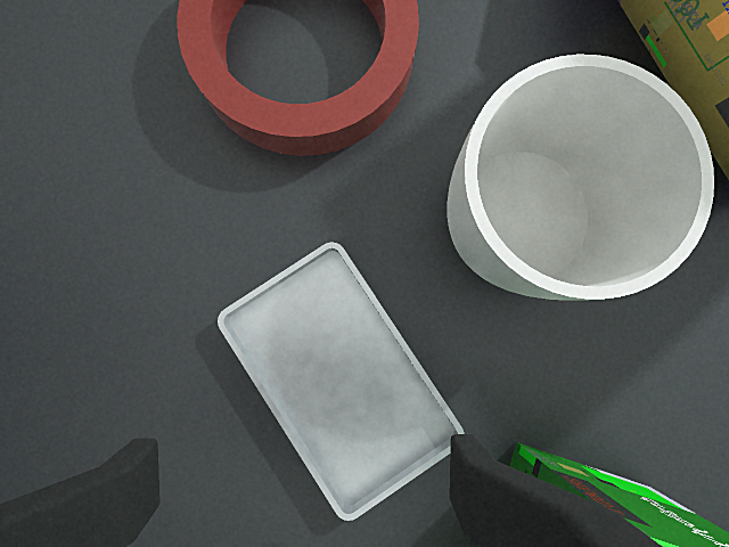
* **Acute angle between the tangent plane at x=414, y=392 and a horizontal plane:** 0 degrees
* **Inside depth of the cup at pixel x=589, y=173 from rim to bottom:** 7 centimeters
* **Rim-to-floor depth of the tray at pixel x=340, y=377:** 1 centimeter
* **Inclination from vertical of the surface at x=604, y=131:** 5 degrees
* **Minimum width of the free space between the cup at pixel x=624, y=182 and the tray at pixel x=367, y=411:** 4 centimeters
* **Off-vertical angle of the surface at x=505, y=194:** 90 degrees
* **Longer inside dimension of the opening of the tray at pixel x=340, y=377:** 10 centimeters
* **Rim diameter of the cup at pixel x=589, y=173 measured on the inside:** 7 centimeters
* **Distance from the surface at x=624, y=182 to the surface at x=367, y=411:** 15 centimeters
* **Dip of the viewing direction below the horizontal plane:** 85 degrees
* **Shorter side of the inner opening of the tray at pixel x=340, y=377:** 6 centimeters
